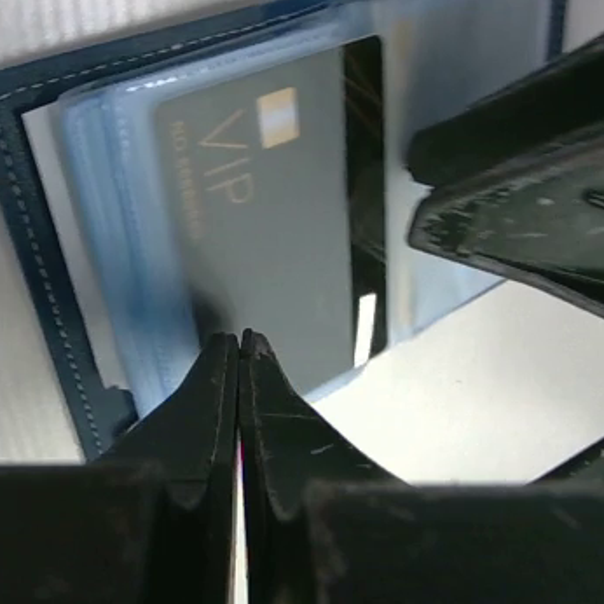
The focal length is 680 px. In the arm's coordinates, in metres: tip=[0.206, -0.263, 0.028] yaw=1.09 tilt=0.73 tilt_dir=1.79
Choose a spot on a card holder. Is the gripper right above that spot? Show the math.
Card holder: pixel (442, 7)
Where the gripper would land: (200, 319)
Offset right in the picture ≈ 0.060 m
Offset up in the picture ≈ 0.067 m
Picture right, in the arm's axes = (cos(yaw), sin(yaw)) = (cos(1.09), sin(1.09)) = (0.462, 0.887)
Picture up, in the arm's axes = (-sin(yaw), cos(yaw)) = (-0.887, 0.462)
Move = offset right × picture right + offset up × picture up = 0.060 × (0.462, 0.887) + 0.067 × (-0.887, 0.462) = (-0.032, 0.084) m
New position = tip + move = (0.206, -0.263) + (-0.032, 0.084) = (0.174, -0.179) m
Distance to move = √((-0.032)² + 0.084²) = 0.090 m
Lined up (within 0.02 m)? 0.090 ≥ 0.02, so no
